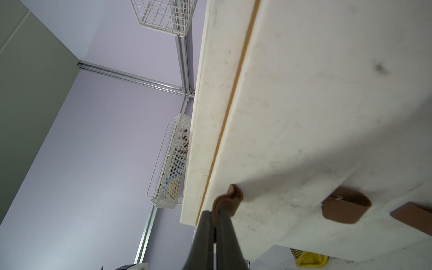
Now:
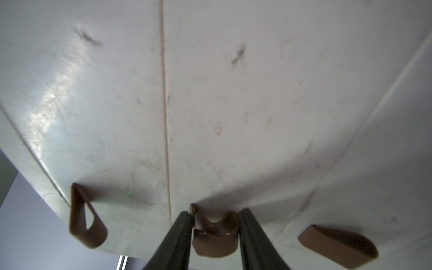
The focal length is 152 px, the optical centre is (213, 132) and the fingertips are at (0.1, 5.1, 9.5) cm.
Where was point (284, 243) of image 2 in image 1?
[375, 218]
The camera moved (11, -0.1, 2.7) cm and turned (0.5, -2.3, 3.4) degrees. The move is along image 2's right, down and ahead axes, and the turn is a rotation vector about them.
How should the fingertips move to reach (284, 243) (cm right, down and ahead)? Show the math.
Same point in image 1: (375, 218)
Lens distortion: small
With the camera's turn undone = (375, 218) rotated by (-0.5, 2.3, -3.4) degrees = (395, 213)
Shift in x = 395 - 284 = 111 px
Pixels from centre = 395 - 213 = 182 px
Depth = (focal length * move right - pixels from centre * move ahead) / shift = (152 * 11 - 182 * 2.7) / 111 = (1672 - 491.4) / 111 = 1180.6 / 111 = 10.6 cm
Right of the camera ~ 5.0 cm
Down from the camera ~ 7.3 cm
Offset = (right, down, depth) - fingertips = (5.0, 7.3, 10.6) - (0.1, 5.1, 9.5) = (4.9, 2.2, 1.1) cm
Would the fingertips close on that exact spot? no
